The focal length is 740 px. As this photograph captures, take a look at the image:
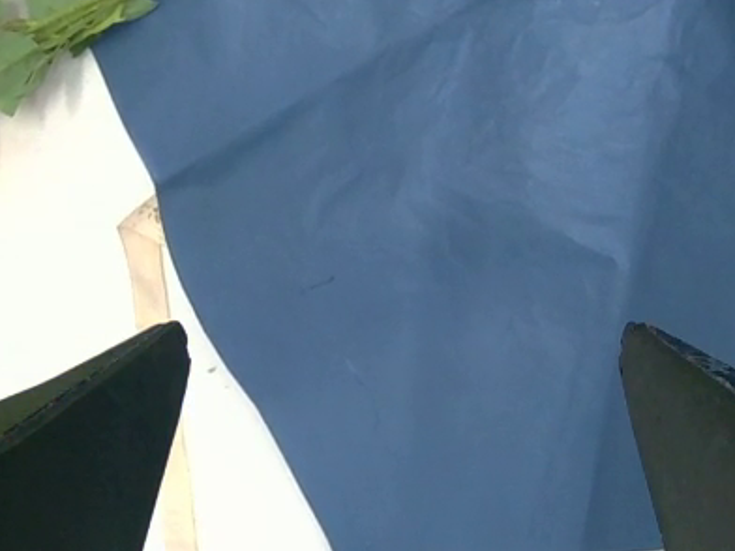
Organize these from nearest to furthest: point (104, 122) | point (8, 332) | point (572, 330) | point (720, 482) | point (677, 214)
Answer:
point (720, 482) < point (677, 214) < point (572, 330) < point (104, 122) < point (8, 332)

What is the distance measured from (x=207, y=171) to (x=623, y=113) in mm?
223

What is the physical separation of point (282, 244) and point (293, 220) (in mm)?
16

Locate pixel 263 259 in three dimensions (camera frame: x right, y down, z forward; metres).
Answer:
(-0.057, -0.009, 0.411)

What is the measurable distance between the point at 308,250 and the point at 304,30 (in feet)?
0.373

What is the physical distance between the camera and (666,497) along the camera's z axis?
120 millimetres

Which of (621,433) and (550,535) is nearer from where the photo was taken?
(621,433)

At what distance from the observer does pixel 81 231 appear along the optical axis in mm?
457

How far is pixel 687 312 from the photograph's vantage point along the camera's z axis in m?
0.334

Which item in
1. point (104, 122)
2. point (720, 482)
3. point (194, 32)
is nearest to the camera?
point (720, 482)

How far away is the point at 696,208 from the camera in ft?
1.052

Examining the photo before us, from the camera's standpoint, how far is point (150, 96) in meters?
0.412

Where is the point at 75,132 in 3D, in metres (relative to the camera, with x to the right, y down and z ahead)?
(-0.172, -0.085, 0.439)

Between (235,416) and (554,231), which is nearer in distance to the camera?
(554,231)

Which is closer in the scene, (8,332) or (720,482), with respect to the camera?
(720,482)

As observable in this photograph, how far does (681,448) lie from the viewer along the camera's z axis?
0.113m

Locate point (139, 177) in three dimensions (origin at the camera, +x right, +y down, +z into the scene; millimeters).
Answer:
(-132, -57, 431)

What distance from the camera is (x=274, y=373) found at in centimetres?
43.0

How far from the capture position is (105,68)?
0.418 meters

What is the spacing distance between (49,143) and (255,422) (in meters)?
0.209

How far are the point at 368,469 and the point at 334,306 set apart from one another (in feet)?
0.322

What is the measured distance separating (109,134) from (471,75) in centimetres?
21.8

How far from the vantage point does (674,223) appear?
326mm
